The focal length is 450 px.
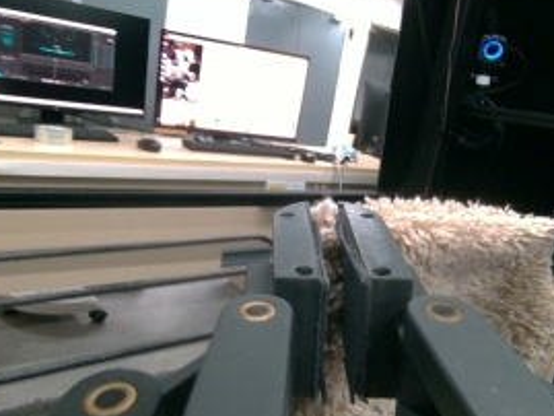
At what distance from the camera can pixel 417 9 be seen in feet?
4.490

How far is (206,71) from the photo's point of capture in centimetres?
173.7

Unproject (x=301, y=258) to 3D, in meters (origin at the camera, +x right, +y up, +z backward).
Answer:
(0.005, -0.010, -0.087)

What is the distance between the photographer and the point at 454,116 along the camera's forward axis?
4.952ft

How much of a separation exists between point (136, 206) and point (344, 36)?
526.2cm

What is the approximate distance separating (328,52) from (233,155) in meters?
4.416

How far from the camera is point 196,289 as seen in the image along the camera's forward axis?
217.7 cm

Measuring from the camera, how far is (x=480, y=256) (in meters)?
0.148

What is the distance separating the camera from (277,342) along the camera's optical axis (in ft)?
0.205

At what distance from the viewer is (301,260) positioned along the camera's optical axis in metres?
0.086

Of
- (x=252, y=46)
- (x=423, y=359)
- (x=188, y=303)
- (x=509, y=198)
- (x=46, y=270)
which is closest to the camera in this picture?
(x=423, y=359)

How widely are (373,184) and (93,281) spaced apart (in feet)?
3.714

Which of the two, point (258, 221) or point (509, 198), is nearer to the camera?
point (509, 198)

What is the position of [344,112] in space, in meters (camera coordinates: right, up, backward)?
(0.942, 1.323, -6.216)

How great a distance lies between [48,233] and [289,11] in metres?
4.594

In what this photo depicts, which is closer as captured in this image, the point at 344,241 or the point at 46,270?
the point at 344,241

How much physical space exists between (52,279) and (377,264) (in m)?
1.447

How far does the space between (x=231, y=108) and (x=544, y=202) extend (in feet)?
3.851

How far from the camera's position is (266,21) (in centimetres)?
506.1

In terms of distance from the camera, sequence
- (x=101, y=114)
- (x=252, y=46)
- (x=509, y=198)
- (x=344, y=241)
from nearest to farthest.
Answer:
(x=344, y=241)
(x=509, y=198)
(x=101, y=114)
(x=252, y=46)

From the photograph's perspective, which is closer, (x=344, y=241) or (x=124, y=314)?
(x=344, y=241)

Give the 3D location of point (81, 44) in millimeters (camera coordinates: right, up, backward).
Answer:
(-669, 560, -1536)

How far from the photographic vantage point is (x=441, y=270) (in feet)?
0.471
